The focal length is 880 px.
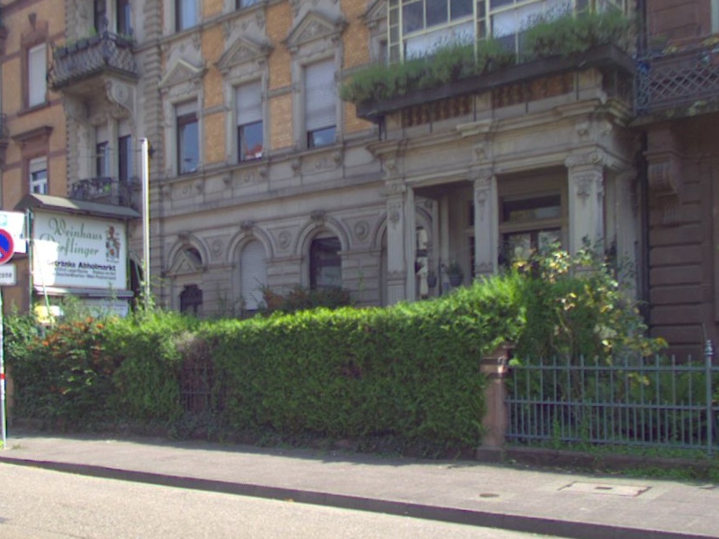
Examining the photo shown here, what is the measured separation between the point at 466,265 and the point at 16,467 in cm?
964

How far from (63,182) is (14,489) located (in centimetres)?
1711

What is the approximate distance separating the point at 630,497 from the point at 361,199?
1161cm

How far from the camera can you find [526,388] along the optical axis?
1124 centimetres

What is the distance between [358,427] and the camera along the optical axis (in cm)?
1219

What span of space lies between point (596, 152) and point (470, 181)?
366 cm

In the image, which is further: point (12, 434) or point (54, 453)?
point (12, 434)

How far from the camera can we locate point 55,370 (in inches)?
626

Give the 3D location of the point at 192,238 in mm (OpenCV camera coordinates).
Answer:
(-4358, -800, 22651)

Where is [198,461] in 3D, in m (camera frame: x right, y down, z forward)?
(-2.27, 2.63, 12.12)

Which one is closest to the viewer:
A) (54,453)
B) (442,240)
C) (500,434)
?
(500,434)

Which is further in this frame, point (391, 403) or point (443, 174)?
point (443, 174)

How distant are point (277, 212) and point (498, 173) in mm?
6888

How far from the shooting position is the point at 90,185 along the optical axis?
23.5 metres

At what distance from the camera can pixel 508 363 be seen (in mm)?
11244

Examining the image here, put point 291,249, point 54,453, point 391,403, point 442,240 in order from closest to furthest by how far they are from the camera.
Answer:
point 391,403, point 54,453, point 442,240, point 291,249

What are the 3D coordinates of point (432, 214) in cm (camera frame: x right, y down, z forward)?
(141, -106, 1827)

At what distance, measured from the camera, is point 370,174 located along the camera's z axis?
64.2ft

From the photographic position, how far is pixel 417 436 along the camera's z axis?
1161 centimetres

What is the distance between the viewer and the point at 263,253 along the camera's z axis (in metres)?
21.7

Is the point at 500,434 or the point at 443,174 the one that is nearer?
the point at 500,434

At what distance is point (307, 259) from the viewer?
68.0 ft

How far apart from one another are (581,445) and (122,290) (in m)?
11.4
